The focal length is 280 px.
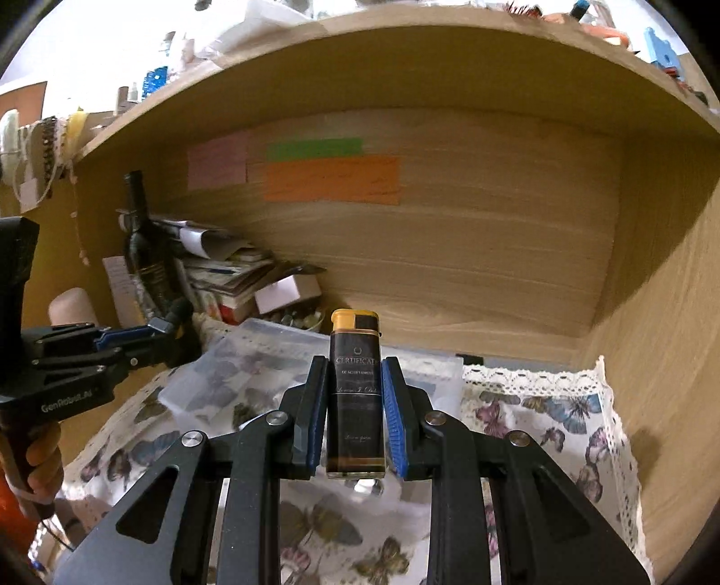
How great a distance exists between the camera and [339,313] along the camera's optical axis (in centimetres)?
13.4

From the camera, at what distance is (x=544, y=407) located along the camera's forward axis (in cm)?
26.0

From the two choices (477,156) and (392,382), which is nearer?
(392,382)

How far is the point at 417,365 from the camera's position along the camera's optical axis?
0.343 m

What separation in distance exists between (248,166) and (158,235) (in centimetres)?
17.5

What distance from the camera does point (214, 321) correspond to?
14.54 inches

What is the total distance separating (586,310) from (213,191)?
24.77 inches

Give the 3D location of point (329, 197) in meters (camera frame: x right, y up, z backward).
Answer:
(-0.033, 0.138, -0.364)

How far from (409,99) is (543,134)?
0.554ft

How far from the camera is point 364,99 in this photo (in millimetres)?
247

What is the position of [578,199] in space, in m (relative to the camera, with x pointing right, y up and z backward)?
(0.285, 0.125, -0.247)

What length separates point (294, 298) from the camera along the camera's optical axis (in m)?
0.362

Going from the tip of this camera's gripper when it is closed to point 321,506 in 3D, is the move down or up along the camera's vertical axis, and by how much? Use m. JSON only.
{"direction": "down", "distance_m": 0.141}

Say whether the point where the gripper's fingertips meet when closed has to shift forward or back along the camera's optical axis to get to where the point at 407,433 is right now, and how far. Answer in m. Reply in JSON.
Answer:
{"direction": "back", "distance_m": 0.058}

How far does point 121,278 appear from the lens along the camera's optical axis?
35.1 cm

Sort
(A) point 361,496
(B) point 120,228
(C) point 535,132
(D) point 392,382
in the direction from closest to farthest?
(D) point 392,382, (A) point 361,496, (C) point 535,132, (B) point 120,228

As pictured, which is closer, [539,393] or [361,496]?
[361,496]

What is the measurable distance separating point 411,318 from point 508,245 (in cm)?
17.5

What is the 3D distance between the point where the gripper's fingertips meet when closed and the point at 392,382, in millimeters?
35

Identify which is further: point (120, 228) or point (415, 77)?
point (120, 228)

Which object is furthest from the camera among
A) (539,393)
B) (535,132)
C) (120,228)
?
(120,228)

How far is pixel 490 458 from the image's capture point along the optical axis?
0.204ft

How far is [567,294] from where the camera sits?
0.302 metres

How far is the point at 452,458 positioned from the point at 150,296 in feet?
1.245

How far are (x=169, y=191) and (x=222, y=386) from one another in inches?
16.10

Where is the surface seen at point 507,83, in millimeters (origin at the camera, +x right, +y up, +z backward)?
(124, 172, -146)

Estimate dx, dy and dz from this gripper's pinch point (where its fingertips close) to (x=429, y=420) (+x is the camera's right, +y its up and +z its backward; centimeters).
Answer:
(2.2, 0.0, 5.3)
